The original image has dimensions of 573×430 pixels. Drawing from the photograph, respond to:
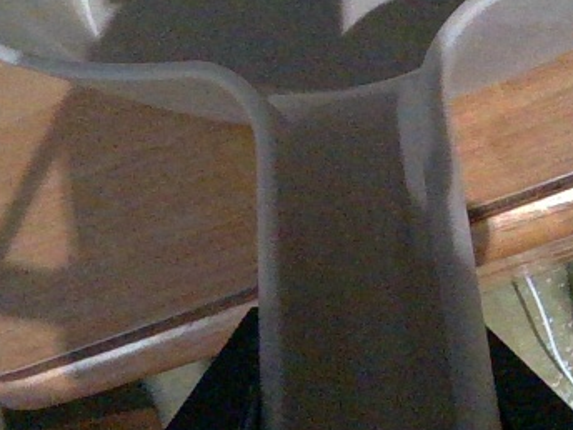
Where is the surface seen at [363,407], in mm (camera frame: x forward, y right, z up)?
(84, 10, -24)

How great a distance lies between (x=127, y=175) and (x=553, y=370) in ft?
1.766

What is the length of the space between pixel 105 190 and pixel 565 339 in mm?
539

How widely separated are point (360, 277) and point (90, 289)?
0.386 feet

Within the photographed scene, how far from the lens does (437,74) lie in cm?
8.9

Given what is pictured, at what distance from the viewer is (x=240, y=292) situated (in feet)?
0.567

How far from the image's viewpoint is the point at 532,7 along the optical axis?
0.096 metres

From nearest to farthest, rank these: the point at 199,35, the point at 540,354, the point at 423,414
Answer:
the point at 423,414 → the point at 199,35 → the point at 540,354

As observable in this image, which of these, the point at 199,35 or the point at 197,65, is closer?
the point at 197,65

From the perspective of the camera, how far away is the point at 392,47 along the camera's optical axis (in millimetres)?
169

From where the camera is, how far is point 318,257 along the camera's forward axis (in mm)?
92

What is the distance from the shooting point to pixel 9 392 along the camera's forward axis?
0.195m

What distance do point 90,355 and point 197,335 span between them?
0.032 metres

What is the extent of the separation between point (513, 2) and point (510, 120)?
69mm

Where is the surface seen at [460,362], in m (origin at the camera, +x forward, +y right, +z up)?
(0.079, 0.021, -0.017)

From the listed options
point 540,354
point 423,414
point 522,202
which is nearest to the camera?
point 423,414

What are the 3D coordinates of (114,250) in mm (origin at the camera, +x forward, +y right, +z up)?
(188, -48, -10)

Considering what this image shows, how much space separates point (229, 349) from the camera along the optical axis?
0.089 m

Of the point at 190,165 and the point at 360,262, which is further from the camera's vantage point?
the point at 190,165

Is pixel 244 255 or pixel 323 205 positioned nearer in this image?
pixel 323 205

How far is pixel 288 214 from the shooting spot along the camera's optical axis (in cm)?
9.2

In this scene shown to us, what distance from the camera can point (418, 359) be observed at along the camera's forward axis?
3.26 inches
